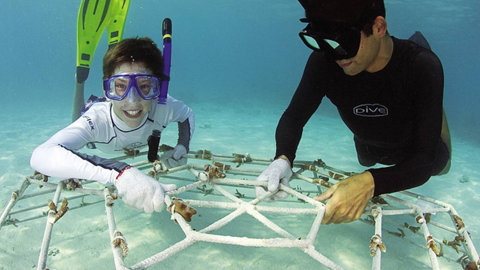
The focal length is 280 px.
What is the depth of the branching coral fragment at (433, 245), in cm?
50.9
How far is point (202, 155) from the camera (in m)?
0.914
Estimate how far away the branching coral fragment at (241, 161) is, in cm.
90.2
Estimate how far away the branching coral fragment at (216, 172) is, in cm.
67.4
